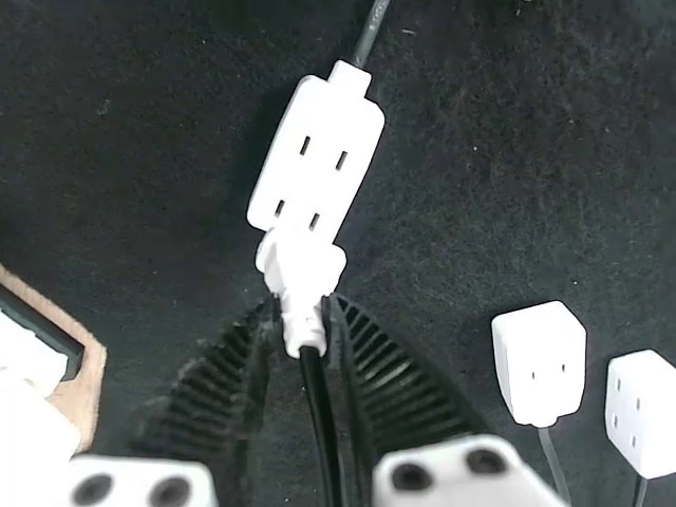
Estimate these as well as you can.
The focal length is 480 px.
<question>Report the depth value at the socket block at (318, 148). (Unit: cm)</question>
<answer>14.5 centimetres, roughly.</answer>
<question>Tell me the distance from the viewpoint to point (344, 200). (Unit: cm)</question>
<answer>Depth: 15.1 centimetres.</answer>
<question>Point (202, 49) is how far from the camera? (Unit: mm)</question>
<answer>Around 147 millimetres.</answer>
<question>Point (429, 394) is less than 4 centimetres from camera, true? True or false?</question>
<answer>False.</answer>
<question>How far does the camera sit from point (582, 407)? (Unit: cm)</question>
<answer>About 22.3 centimetres from the camera.</answer>
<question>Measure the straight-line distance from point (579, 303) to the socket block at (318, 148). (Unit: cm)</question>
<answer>Close to 12.9 centimetres.</answer>
